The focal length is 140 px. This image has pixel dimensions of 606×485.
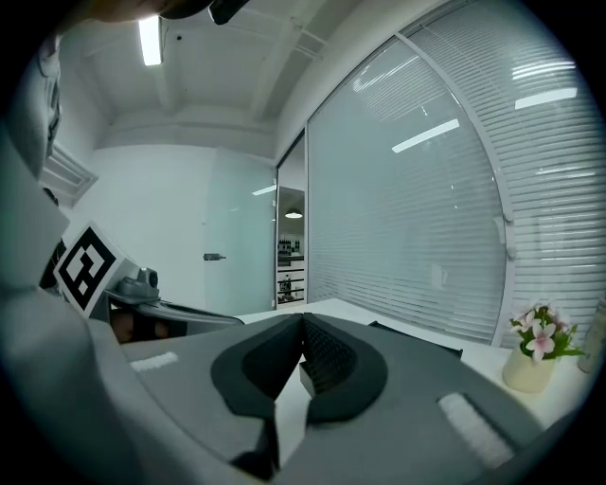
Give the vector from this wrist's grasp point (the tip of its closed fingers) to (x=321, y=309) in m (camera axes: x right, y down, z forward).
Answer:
(0.096, 0.290, 0.579)

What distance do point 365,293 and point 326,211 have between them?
1.976 feet

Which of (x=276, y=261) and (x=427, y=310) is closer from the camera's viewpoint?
(x=427, y=310)

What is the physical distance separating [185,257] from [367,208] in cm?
190.3

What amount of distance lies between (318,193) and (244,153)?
1.575 metres

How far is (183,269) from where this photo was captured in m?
1.382

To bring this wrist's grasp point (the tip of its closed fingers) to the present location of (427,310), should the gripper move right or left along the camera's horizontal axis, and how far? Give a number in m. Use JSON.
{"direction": "right", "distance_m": 0.481}

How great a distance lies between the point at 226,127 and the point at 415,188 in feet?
9.365

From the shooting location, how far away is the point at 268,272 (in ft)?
6.661

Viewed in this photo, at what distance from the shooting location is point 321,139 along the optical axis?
3.519 ft

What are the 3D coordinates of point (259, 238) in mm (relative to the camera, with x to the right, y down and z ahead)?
(-616, -51, 1957)

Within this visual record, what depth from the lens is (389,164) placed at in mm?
579

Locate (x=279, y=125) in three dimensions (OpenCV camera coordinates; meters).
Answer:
(-0.422, -2.044, 2.093)

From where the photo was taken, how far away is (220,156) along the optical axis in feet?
5.319

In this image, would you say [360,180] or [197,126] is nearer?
[360,180]

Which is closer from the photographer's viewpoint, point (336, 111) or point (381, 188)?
point (381, 188)

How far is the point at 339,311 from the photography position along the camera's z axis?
25.73 inches

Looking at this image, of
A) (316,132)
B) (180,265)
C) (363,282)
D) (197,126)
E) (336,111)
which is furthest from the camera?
(197,126)

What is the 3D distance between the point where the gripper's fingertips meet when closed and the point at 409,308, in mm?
623

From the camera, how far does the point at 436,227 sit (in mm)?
417

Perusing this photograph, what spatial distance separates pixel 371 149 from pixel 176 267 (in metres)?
2.147

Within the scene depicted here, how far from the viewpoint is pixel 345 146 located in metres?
0.837

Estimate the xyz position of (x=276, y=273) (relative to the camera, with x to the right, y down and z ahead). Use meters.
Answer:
(-0.418, 0.472, 2.100)

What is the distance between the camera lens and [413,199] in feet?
1.617

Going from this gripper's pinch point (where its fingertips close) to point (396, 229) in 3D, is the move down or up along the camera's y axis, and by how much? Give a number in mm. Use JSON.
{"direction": "up", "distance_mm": 106}

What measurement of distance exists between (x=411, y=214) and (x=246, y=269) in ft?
6.031

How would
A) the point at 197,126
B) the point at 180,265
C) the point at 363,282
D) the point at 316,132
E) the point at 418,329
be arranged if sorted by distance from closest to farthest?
the point at 418,329, the point at 363,282, the point at 316,132, the point at 180,265, the point at 197,126
